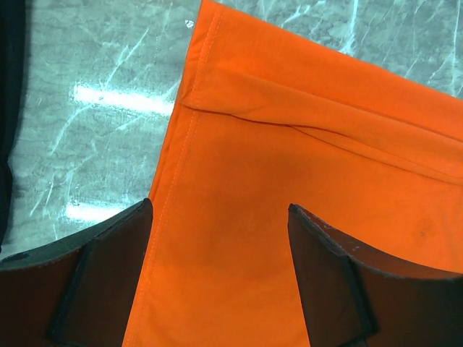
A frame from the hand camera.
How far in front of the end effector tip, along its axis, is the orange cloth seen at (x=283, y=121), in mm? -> 119 millimetres
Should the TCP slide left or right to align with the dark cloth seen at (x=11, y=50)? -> left
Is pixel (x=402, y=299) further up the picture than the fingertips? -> no
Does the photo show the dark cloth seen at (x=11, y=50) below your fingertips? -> no
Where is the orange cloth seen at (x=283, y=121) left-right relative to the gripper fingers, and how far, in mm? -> right: 52 millimetres
